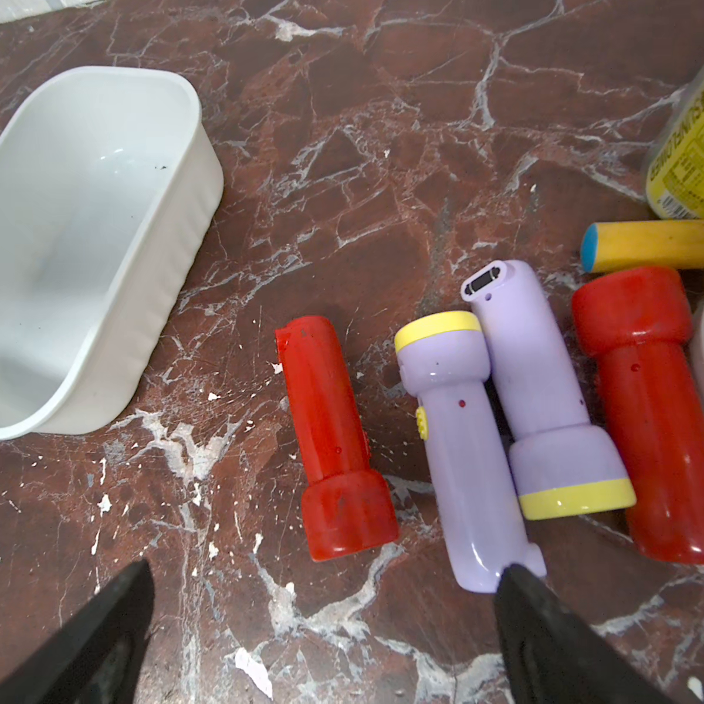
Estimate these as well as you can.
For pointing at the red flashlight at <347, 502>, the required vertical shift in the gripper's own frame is down.
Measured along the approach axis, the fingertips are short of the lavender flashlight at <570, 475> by 6.8 cm.
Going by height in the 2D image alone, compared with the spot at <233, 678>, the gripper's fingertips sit higher.
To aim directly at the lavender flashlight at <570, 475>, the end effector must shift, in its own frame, down.
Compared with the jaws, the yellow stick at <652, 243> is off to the right.
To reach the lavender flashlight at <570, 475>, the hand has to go right.
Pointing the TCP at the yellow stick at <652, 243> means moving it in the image up.
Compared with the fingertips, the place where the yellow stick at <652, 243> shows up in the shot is higher.
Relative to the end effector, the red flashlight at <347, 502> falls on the right.
